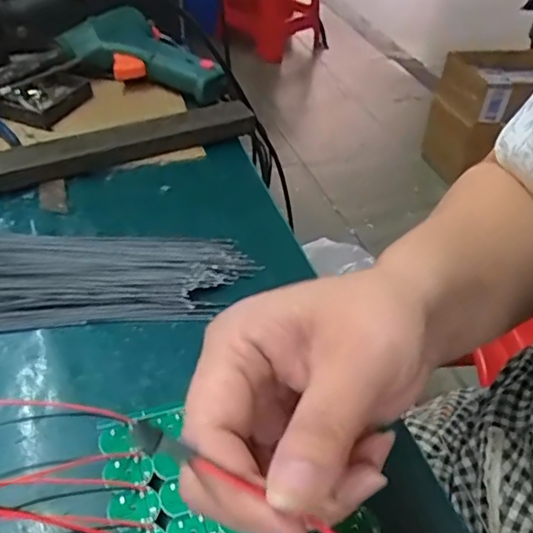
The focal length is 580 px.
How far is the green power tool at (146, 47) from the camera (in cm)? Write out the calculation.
Edges: (56, 37), (227, 84)
Actual size across the view ≈ 15.4 cm
Apparent size = sqrt((227 - 56)^2 + (84 - 37)^2) = 177 px
Distance = focal length * actual size / apparent size = 580 * 15.4 / 177 = 50.5 cm
